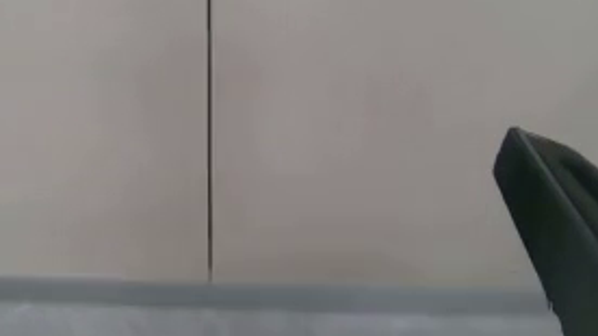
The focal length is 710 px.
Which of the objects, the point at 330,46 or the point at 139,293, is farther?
the point at 139,293

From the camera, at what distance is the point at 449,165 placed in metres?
0.717

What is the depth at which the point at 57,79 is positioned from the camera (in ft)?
1.972

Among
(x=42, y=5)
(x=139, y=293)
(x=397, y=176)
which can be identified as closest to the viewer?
(x=42, y=5)

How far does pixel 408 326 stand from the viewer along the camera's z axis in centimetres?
94.3

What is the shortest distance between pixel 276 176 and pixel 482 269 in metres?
0.286

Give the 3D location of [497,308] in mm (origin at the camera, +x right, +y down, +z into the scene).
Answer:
(256, 187, 972)

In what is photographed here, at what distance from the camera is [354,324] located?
3.072 feet

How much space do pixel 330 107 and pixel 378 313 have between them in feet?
1.293

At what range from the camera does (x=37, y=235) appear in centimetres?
73.8

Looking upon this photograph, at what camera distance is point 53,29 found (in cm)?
56.7

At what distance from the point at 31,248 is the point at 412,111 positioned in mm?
432

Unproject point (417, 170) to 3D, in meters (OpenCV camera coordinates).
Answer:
(0.112, 0.003, 0.716)

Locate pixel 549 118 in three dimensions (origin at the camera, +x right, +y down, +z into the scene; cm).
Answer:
(22.3, -4.5, 68.3)

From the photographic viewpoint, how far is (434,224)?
775 mm

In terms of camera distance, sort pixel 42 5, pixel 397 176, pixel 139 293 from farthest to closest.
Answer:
pixel 139 293, pixel 397 176, pixel 42 5

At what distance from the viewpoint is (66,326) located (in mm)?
884

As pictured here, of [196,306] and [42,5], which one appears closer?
[42,5]

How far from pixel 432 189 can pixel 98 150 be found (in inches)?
13.21

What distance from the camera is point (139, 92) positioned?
61.9cm

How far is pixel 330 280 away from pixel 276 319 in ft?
0.442

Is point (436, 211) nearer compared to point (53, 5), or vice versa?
point (53, 5)

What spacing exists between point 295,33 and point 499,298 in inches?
20.76
